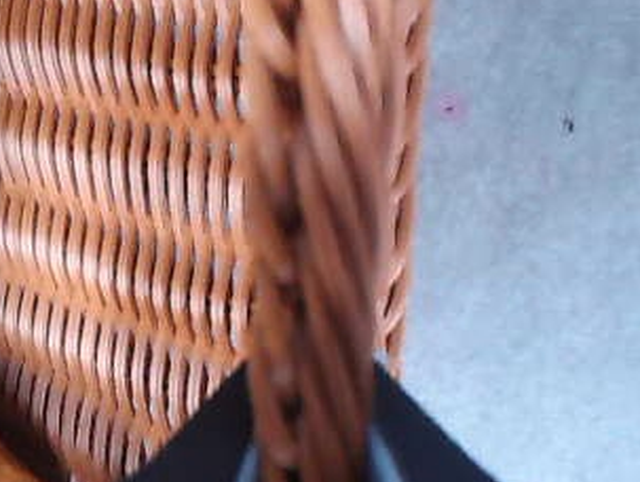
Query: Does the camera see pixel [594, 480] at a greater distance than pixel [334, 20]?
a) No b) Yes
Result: b
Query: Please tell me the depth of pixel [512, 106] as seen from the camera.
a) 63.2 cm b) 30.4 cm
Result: b
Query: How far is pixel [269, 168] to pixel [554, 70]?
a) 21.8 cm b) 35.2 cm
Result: a
